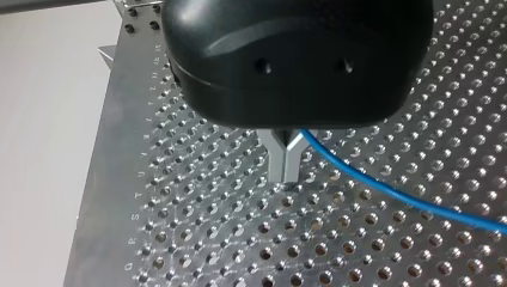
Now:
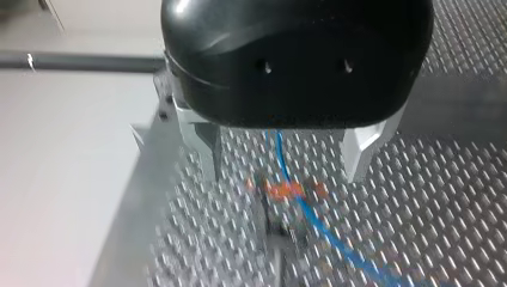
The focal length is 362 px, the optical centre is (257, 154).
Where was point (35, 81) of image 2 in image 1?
out of view
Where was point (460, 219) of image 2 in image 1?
[461, 73]
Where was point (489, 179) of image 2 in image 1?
[486, 31]
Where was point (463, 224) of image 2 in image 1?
[464, 77]
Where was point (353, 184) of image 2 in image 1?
hidden
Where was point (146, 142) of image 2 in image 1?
[116, 57]
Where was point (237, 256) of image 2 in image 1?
[235, 147]
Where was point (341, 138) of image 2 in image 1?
hidden
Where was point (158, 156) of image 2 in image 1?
[132, 68]
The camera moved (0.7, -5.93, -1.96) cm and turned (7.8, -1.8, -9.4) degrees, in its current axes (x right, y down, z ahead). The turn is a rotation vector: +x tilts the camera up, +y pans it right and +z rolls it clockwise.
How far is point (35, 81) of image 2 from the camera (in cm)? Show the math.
In image 1: out of view, so can't triangulate
Depth by eye ≈ 164.2 cm
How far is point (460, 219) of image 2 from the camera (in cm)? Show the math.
In image 1: (461, 73)
Lens distortion: small
Corrected for the turn = (461, 73) rotated by (-7.8, 1.8, 9.4) degrees = (480, 157)
Disparity in y = 157 - 219 = -62 px
Pixels from centre = 157 - 154 = 3 px
Depth = (focal length * move down - pixels from centre * move ahead) / disparity = (362 * (-5.93) - 3 * (-1.96)) / (-62) = (-2146.66 - (-5.88)) / (-62) = -2140.78 / (-62) = 34.5 cm
